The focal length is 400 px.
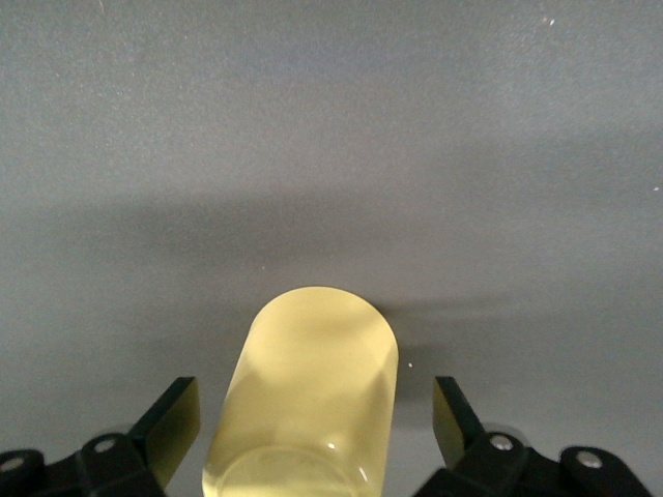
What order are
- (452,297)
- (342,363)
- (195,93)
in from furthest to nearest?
(452,297) > (195,93) > (342,363)

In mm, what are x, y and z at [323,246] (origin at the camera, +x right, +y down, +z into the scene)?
(-5, -1, 177)

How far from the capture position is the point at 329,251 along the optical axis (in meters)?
0.178

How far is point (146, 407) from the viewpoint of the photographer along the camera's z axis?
21.0cm

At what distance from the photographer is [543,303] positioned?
0.179m

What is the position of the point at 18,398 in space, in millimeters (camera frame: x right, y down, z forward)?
(-169, 79, 213)

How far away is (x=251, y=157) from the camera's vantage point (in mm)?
167

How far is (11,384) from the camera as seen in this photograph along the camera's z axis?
210 millimetres

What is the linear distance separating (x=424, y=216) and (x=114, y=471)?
136 millimetres

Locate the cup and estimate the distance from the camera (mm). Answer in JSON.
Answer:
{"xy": [311, 392], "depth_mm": 127}

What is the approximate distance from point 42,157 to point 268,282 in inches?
4.39

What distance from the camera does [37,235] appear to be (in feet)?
0.601

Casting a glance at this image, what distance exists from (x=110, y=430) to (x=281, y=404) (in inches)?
5.74

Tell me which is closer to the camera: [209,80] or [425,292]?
[209,80]

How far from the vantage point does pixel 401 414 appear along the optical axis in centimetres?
20.2

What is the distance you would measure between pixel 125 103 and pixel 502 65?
150 millimetres

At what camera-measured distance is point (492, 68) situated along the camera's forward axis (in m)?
0.152

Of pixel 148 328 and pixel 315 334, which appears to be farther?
pixel 148 328
